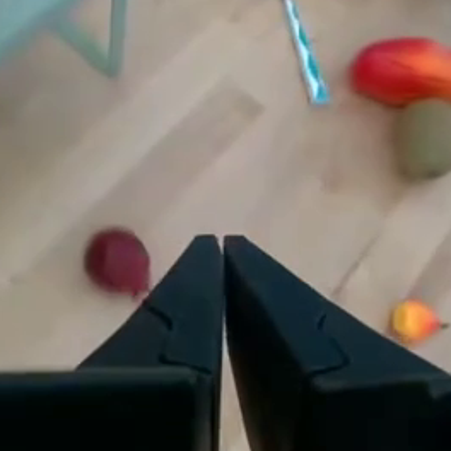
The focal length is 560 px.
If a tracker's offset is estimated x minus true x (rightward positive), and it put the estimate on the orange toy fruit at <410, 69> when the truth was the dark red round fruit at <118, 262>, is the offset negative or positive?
positive
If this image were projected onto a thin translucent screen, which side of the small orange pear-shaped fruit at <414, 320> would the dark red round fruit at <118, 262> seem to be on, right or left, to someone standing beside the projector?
left
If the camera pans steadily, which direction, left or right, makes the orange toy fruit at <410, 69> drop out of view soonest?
left
